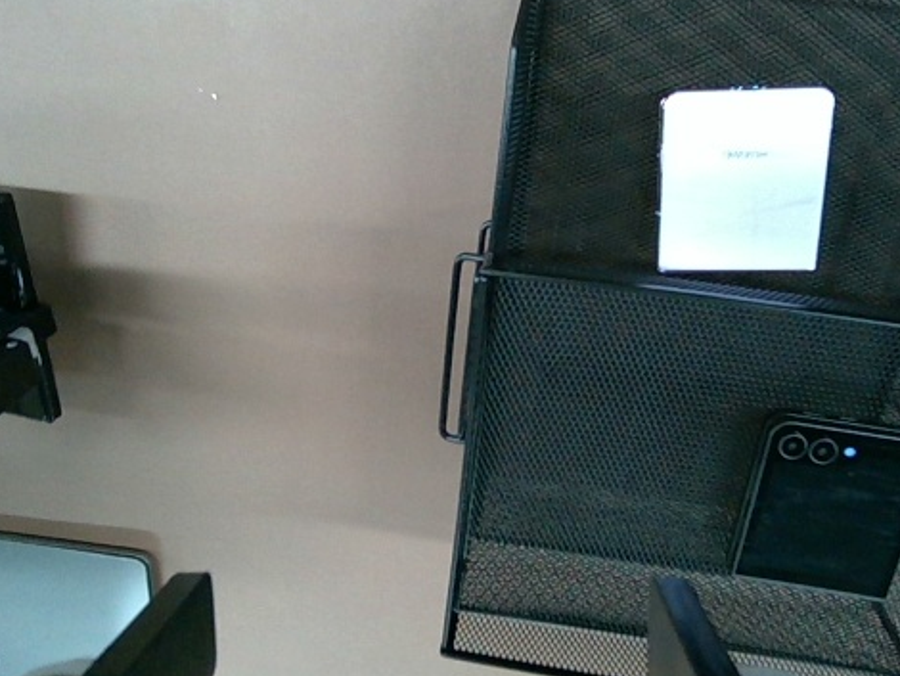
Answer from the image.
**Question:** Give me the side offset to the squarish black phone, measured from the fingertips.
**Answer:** 166 mm to the right

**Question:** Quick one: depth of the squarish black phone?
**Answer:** 333 mm

